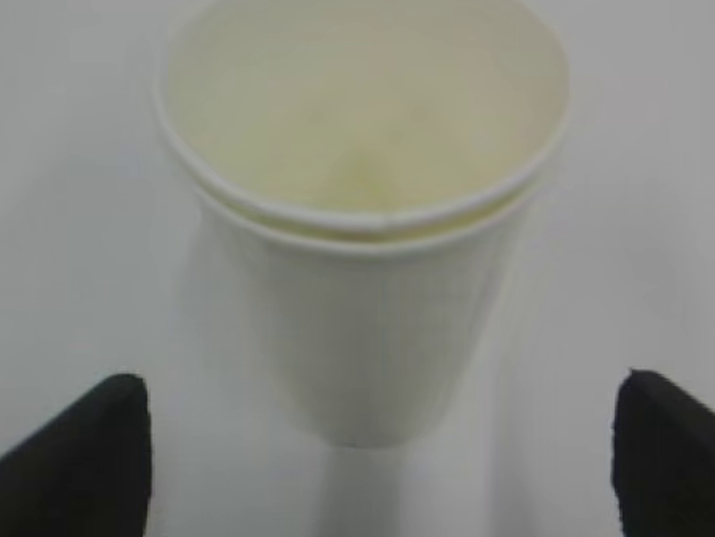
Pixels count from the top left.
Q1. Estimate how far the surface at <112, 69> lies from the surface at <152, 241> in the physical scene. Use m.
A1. 0.08 metres or so.

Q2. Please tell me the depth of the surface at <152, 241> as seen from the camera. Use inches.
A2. I'd say 9 inches.

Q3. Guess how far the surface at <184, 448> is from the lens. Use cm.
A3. Estimated at 18 centimetres.

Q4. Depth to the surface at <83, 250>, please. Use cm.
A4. The surface at <83, 250> sits about 21 centimetres away.

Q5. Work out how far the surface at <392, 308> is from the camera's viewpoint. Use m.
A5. Approximately 0.13 metres.

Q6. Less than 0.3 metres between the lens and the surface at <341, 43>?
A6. Yep

